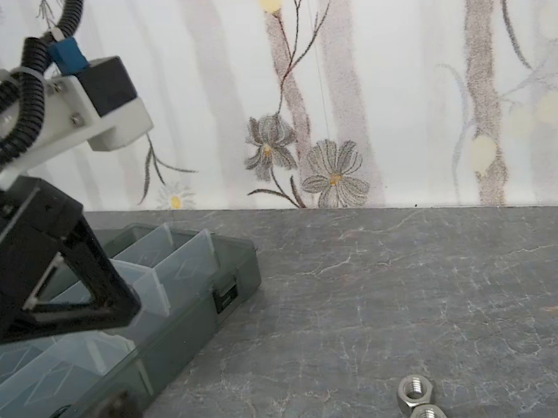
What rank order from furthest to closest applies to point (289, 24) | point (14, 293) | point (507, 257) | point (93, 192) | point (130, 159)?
1. point (93, 192)
2. point (130, 159)
3. point (289, 24)
4. point (507, 257)
5. point (14, 293)

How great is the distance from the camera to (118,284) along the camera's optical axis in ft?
0.862

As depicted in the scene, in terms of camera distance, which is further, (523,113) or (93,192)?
(93,192)

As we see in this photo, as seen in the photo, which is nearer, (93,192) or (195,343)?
(195,343)

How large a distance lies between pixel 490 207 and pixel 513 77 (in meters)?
0.148

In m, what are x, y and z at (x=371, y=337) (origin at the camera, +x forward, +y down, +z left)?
(0.380, 0.105, -0.084)

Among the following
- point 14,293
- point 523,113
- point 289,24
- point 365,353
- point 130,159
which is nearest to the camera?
point 14,293

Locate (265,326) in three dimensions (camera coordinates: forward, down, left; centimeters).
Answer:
(43.4, 10.5, 0.9)

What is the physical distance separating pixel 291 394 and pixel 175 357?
110mm

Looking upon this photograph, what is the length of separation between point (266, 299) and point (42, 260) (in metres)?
0.284

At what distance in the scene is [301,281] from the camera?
481mm

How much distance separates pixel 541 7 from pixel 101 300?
1.607 ft

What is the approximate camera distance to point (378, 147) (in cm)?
56.3

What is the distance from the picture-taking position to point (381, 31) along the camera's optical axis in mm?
501

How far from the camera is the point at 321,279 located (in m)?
0.474

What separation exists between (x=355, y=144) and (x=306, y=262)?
0.561ft

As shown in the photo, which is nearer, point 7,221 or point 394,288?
point 7,221

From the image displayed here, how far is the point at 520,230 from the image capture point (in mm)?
448

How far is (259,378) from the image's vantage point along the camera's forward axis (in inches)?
14.96

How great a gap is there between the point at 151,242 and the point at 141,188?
0.282 meters

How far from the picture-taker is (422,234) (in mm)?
490

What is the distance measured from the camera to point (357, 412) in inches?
12.64

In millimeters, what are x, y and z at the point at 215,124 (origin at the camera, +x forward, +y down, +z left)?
(652, -119, 89)
